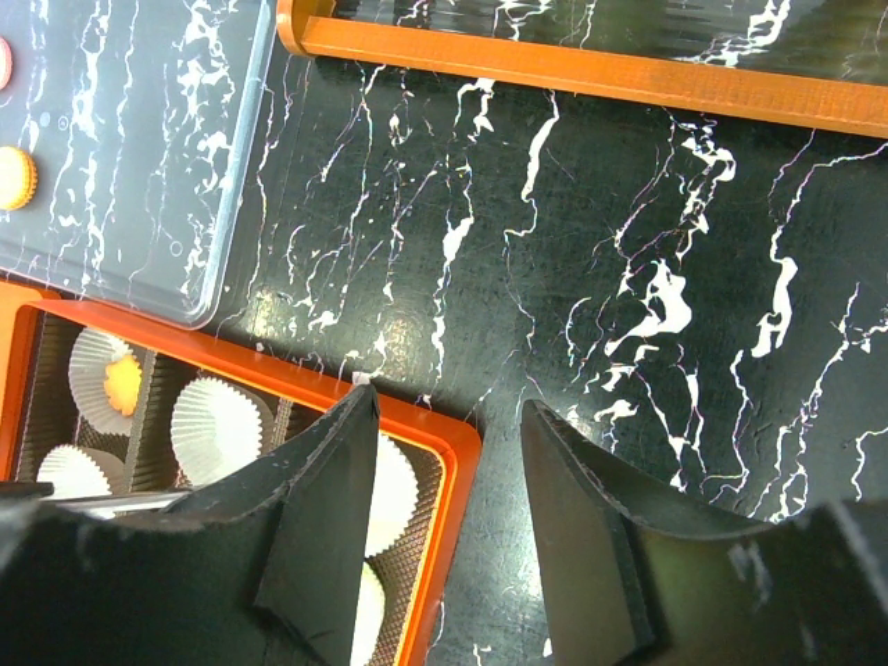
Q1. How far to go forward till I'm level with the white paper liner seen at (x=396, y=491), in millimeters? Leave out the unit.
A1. 51

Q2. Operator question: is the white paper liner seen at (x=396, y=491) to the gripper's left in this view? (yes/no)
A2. yes

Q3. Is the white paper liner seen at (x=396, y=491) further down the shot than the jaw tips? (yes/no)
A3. yes

